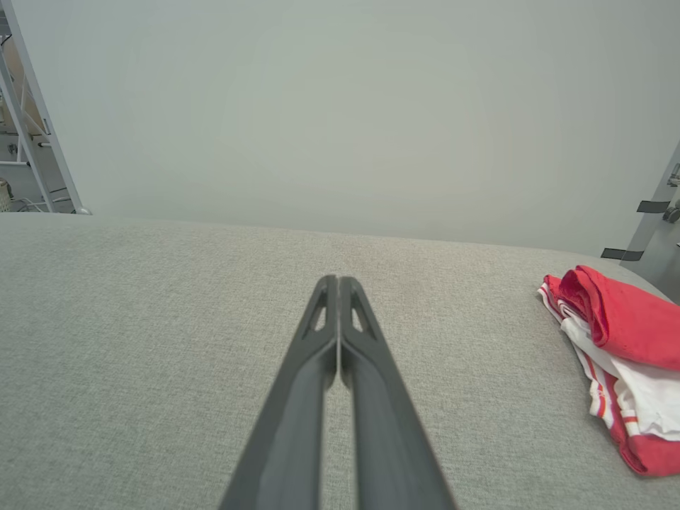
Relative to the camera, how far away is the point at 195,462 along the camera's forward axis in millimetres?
209

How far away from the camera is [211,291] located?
0.35m

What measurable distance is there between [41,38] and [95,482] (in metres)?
0.85

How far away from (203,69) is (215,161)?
6.69 inches

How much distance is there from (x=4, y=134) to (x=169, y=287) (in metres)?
2.88

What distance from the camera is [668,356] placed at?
0.26 meters

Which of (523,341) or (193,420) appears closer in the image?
(193,420)

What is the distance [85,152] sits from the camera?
760mm

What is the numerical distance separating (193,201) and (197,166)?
85 millimetres

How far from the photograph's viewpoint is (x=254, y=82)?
61.0cm

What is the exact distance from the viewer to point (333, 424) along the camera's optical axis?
23.4cm

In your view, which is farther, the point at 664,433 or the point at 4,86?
the point at 4,86

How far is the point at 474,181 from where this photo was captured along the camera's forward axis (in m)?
0.62

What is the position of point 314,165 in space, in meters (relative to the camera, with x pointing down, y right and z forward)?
(-0.173, -0.051, 0.668)

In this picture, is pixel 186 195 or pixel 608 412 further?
pixel 186 195

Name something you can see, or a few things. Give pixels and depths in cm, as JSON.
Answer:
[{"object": "garment", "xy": [661, 360], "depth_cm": 25.4}]

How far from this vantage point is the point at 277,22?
554mm

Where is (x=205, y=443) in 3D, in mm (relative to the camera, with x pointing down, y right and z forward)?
(122, -87, 219)
